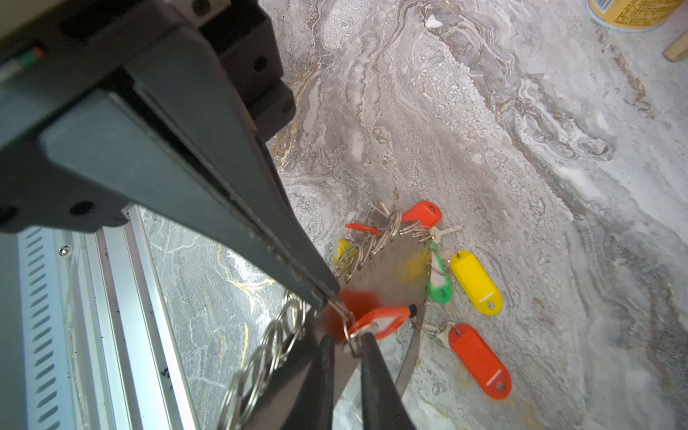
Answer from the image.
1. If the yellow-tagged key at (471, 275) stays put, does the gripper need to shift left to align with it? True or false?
False
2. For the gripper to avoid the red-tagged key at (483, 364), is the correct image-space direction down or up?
up
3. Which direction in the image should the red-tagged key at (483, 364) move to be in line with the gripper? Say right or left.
left
